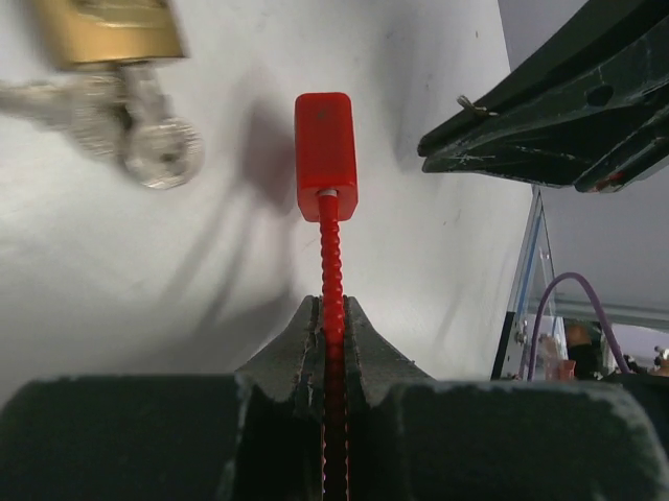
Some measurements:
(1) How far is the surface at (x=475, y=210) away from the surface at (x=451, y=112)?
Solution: Close to 8.3 cm.
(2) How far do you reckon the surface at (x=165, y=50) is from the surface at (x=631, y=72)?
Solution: approx 15.8 cm
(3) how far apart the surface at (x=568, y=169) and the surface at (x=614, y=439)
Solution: Somewhere around 20.2 cm.
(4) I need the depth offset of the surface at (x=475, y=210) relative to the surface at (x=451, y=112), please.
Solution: Approximately 4.8 cm.
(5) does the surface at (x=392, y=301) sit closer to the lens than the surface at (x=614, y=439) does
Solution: no
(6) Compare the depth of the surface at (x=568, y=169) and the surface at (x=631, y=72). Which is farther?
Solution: The farther one is the surface at (x=568, y=169).
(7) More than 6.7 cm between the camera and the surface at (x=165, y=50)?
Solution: yes
